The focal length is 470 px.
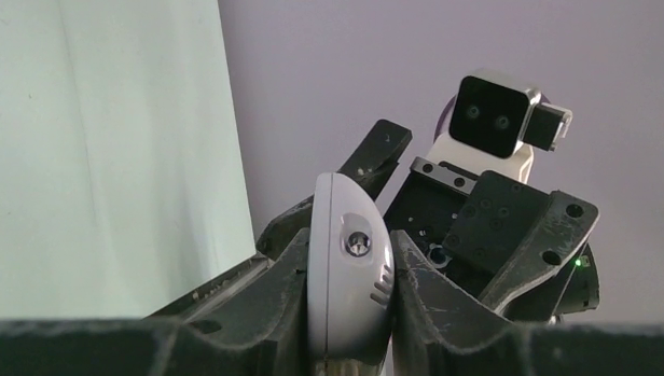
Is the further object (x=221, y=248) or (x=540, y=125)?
(x=221, y=248)

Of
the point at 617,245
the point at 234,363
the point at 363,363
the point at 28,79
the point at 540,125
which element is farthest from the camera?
the point at 617,245

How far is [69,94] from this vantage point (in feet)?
1.279

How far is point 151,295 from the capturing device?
0.468 metres

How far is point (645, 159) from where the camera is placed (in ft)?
2.554

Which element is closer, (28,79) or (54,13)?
(28,79)

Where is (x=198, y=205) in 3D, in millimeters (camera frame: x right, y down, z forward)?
(-172, 22, 614)

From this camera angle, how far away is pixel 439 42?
2.693 ft

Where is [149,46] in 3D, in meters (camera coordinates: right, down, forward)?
(-0.209, -0.162, 0.543)

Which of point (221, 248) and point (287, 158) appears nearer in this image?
point (221, 248)

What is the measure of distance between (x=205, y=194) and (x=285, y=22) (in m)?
0.390

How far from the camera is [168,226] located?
20.67 inches

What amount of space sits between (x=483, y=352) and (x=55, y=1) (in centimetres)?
45.4

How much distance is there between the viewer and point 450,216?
0.256 m

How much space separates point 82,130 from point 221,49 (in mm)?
447

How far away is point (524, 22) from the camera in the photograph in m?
0.801

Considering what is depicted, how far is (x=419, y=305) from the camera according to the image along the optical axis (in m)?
0.087

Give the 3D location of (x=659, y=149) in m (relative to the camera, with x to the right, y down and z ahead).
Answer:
(0.576, -0.068, 0.775)

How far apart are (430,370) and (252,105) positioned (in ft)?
2.733

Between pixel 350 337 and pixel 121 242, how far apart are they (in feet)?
1.262

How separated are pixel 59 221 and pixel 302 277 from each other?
1.046 feet

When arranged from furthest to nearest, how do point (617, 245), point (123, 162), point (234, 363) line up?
point (617, 245) > point (123, 162) > point (234, 363)

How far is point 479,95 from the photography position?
25.8 centimetres
